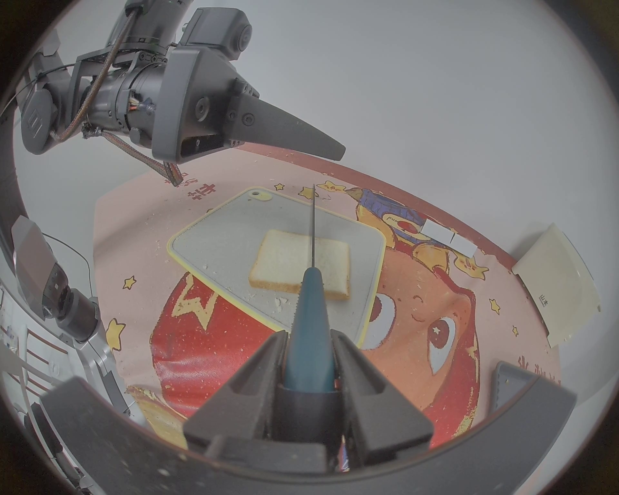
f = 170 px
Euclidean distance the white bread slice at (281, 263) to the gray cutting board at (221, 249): 8.1 cm.
